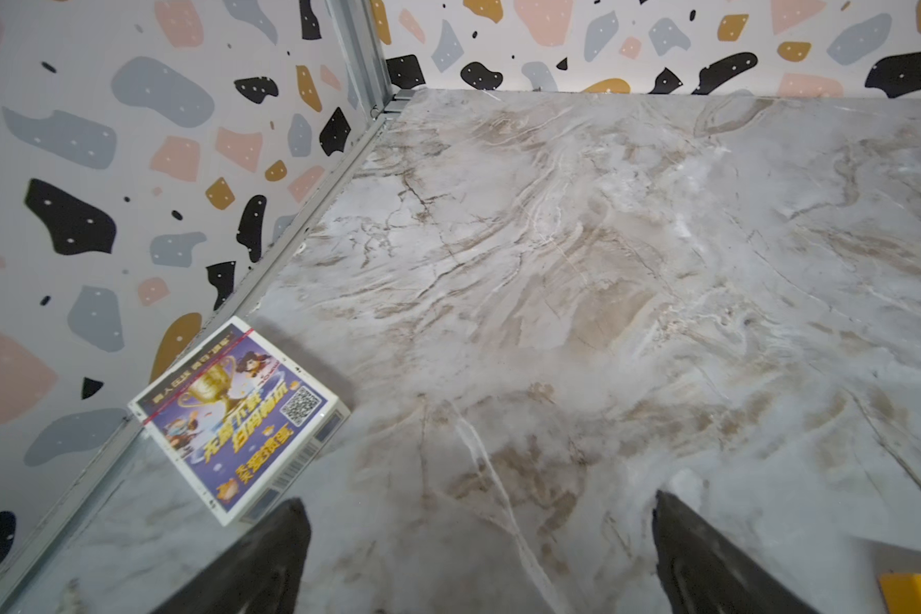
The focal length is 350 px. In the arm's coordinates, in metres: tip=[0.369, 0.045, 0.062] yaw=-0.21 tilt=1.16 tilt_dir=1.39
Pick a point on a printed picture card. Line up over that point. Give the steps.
Printed picture card: at (235, 419)
Spot straight below the gripper: (489, 547)
Gap right in the picture ≈ -0.117 m
Gap up in the picture ≈ 0.048 m
Picture right, in the arm's axes = (cos(yaw), sin(yaw)) = (cos(-0.21), sin(-0.21)) = (0.978, -0.208)
Picture up, in the arm's axes = (-sin(yaw), cos(yaw)) = (0.208, 0.978)
Move = gap right × picture right + gap up × picture up = -0.117 × (0.978, -0.208) + 0.048 × (0.208, 0.978) = (-0.104, 0.071) m
New position = tip + move = (0.369, 0.045) + (-0.104, 0.071) = (0.265, 0.116) m
Distance to move = √((-0.104)² + 0.071²) = 0.126 m
Lined up before moving (within 0.02 m)? 0.126 ≥ 0.02, so no
